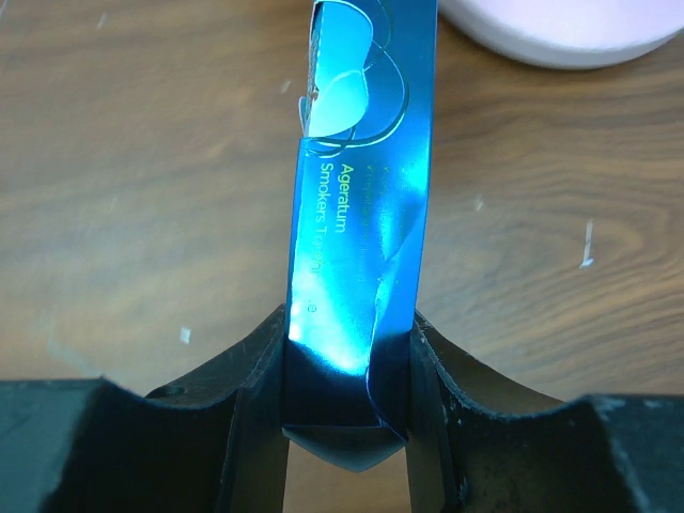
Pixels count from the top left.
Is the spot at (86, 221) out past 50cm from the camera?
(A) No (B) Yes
(A) No
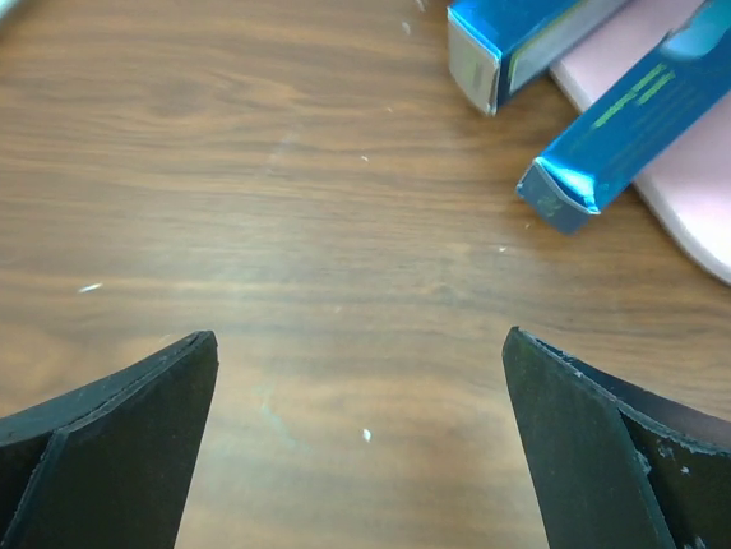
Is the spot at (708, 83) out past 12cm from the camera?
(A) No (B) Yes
(B) Yes
